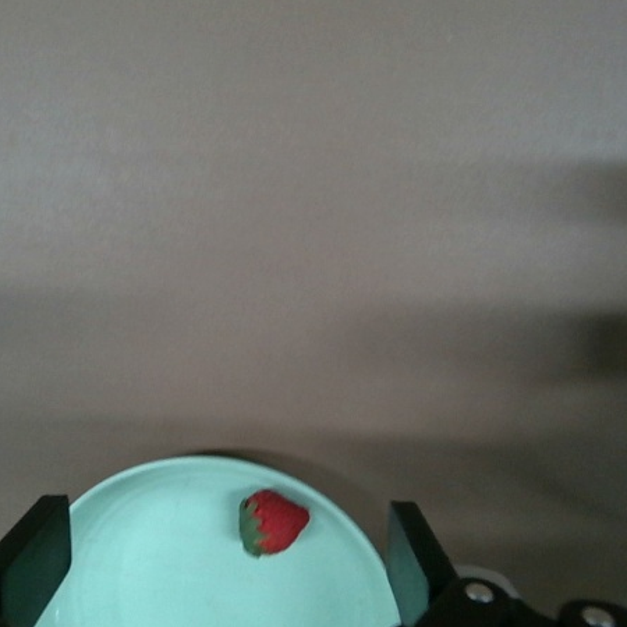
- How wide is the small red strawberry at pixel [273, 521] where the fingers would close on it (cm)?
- 3.0 centimetres
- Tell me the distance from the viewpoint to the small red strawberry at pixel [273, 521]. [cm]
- 26.3 centimetres
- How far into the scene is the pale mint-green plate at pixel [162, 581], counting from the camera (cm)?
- 30.2 centimetres
